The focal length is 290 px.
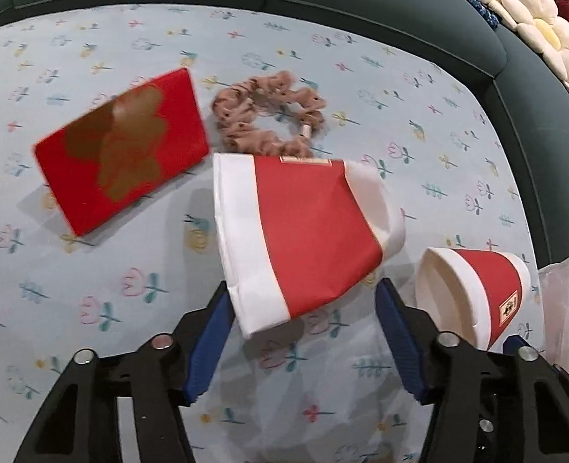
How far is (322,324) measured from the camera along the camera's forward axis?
14.9 centimetres

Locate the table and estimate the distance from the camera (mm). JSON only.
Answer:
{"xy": [70, 326], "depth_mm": 115}

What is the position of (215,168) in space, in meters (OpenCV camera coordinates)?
(-0.033, -0.029, 0.131)

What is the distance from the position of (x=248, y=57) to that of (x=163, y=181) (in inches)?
4.90

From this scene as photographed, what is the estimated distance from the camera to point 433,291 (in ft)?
0.500

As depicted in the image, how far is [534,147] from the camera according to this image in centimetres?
48.8

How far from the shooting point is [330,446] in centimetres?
12.6

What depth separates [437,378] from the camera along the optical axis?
0.064 meters

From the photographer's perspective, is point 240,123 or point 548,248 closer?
point 240,123

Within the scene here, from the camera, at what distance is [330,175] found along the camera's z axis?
140 millimetres

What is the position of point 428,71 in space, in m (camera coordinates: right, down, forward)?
(0.159, -0.177, 0.256)

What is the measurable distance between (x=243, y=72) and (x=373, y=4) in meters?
0.516

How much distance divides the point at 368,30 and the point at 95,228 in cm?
66.8

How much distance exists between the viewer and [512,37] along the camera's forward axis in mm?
591

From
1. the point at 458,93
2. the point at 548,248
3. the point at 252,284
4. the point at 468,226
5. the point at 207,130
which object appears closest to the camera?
the point at 252,284

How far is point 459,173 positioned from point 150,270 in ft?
0.791

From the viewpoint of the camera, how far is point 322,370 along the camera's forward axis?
0.461 feet

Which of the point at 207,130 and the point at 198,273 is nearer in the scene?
the point at 198,273
